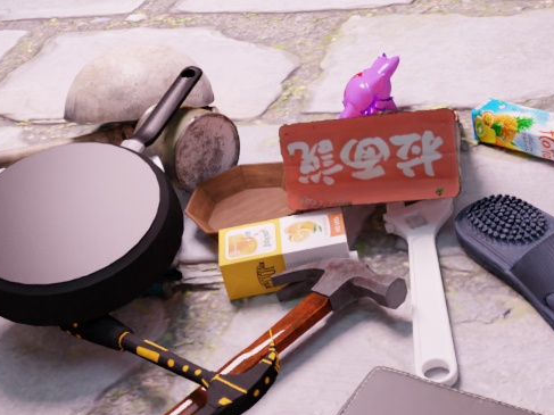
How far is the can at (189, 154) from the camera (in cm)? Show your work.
Endpoints: (165, 172), (231, 119)
Real size ≈ 8.9 cm
Size in the image = √((231 − 165)² + (172 − 119)²) = 85 px
Focal length ≈ 1040 px
Depth = focal length × real size / size in the image = 1040 × 8.9 / 85 = 108.9 cm
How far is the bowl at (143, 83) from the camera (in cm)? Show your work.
Endpoints: (63, 112), (209, 80)
Real size ≈ 17.5 cm
Size in the image = √((209 − 63)² + (112 − 80)²) = 149 px
Depth = focal length × real size / size in the image = 1040 × 17.5 / 149 = 122.1 cm
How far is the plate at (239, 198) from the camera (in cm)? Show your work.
Endpoints: (185, 210), (284, 184)
Real size ≈ 10.2 cm
Size in the image = √((284 − 185)² + (210 − 184)²) = 102 px
Depth = focal length × real size / size in the image = 1040 × 10.2 / 102 = 104.0 cm
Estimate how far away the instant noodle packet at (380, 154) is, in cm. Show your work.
Endpoints: (283, 169), (459, 151)
Real size ≈ 17.7 cm
Size in the image = √((459 − 283)² + (169 − 151)²) = 177 px
Depth = focal length × real size / size in the image = 1040 × 17.7 / 177 = 104.0 cm
